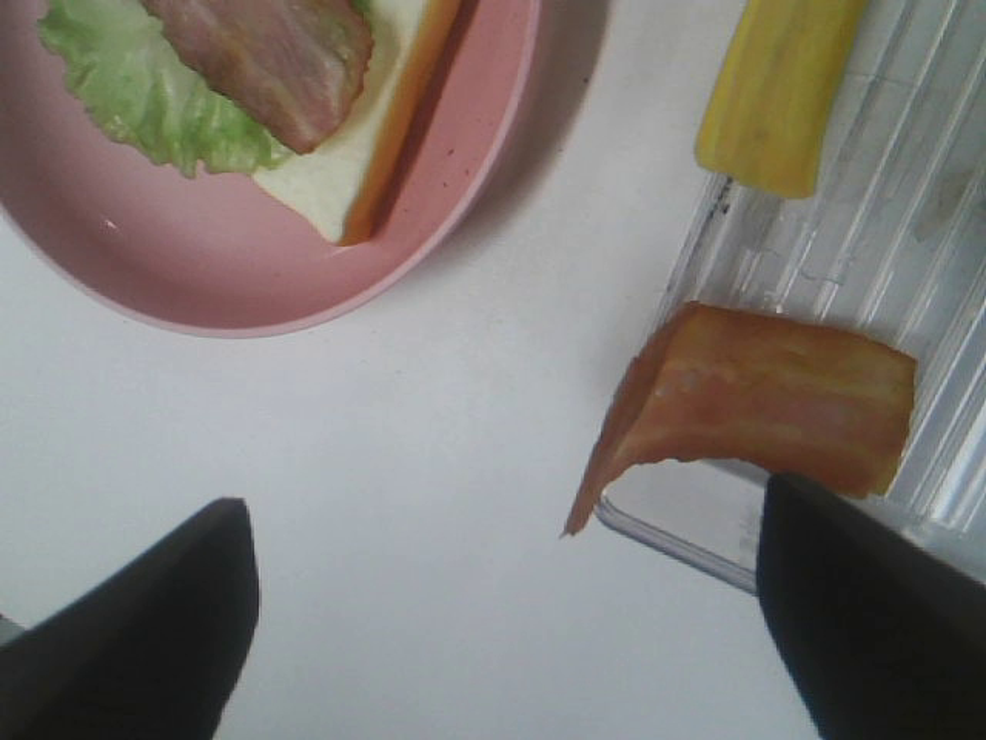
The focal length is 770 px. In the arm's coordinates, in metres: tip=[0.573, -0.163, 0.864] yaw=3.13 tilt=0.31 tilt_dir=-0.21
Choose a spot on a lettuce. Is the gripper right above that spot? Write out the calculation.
Lettuce: at (151, 104)
Spot straight below the gripper: (605, 327)
Offset right in the image ≈ -0.137 m
Offset up in the image ≈ 0.062 m
Image right, in the arm's axes = (cos(yaw), sin(yaw)) = (cos(3.13), sin(3.13)) = (-1.000, 0.012)
Image up, in the arm's axes = (-sin(yaw), cos(yaw)) = (-0.012, -1.000)
Move = offset right × image right + offset up × image up = -0.137 × (-1.000, 0.012) + 0.062 × (-0.012, -1.000) = (0.136, -0.064) m
Goal = tip + move = (0.573, -0.163) + (0.136, -0.064) = (0.709, -0.227) m
Distance to move = √(0.136² + (-0.064)²) = 0.150 m
Lined up (within 0.02 m)? 0.150 ≥ 0.02, so no
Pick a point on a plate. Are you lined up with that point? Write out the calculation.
Plate: at (204, 255)
Spot straight below the gripper: (605, 327)
Offset right in the image ≈ -0.137 m
Offset up in the image ≈ 0.013 m
Image right, in the arm's axes = (cos(yaw), sin(yaw)) = (cos(3.13), sin(3.13)) = (-1.000, 0.012)
Image up, in the arm's axes = (-sin(yaw), cos(yaw)) = (-0.012, -1.000)
Move = offset right × image right + offset up × image up = -0.137 × (-1.000, 0.012) + 0.013 × (-0.012, -1.000) = (0.137, -0.015) m
Goal = tip + move = (0.573, -0.163) + (0.137, -0.015) = (0.710, -0.178) m
Distance to move = √(0.137² + (-0.015)²) = 0.138 m
Lined up (within 0.02 m)? 0.138 ≥ 0.02, so no
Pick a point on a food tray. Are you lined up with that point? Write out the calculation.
Food tray: at (878, 255)
Spot straight below the gripper: (605, 327)
Offset right in the image ≈ 0.072 m
Offset up in the image ≈ 0.027 m
Image right, in the arm's axes = (cos(yaw), sin(yaw)) = (cos(3.13), sin(3.13)) = (-1.000, 0.012)
Image up, in the arm's axes = (-sin(yaw), cos(yaw)) = (-0.012, -1.000)
Move = offset right × image right + offset up × image up = 0.072 × (-1.000, 0.012) + 0.027 × (-0.012, -1.000) = (-0.072, -0.026) m
Goal = tip + move = (0.573, -0.163) + (-0.072, -0.026) = (0.501, -0.189) m
Distance to move = √((-0.072)² + (-0.026)²) = 0.077 m
Lined up (within 0.02 m)? 0.077 ≥ 0.02, so no
